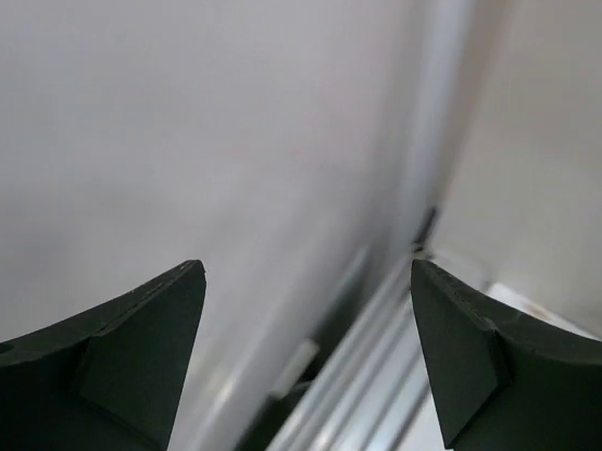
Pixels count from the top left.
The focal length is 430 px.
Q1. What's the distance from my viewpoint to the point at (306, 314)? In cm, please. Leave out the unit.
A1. 50.2

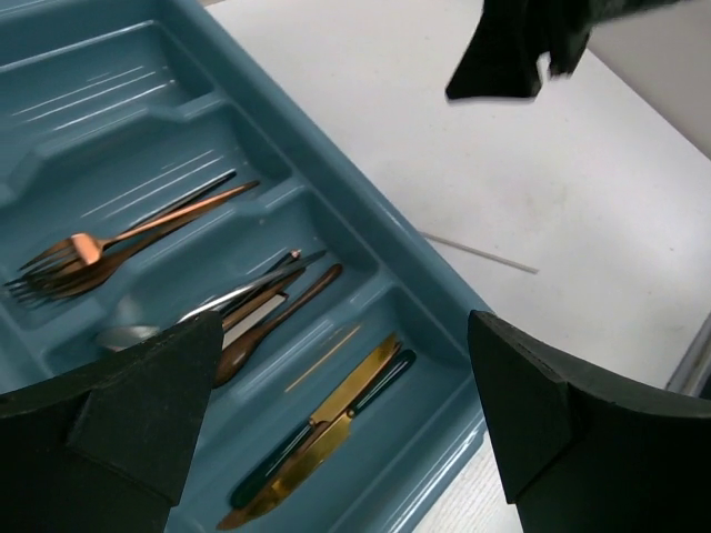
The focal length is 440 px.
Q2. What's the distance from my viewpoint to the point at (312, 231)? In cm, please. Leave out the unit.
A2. 42.2

